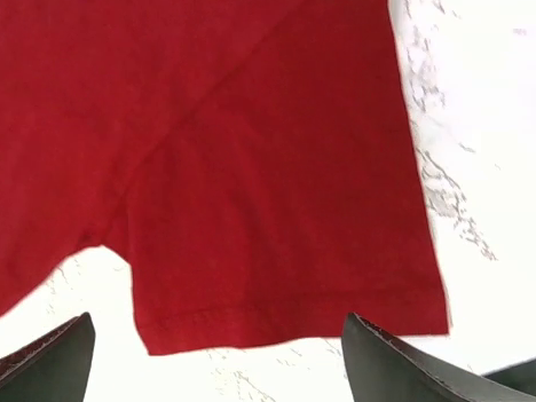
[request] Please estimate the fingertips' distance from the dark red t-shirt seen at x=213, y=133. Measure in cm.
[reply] roughly 13.6 cm
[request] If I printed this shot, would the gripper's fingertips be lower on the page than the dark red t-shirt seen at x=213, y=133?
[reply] yes
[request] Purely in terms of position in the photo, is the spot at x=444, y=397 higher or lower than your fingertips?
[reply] lower
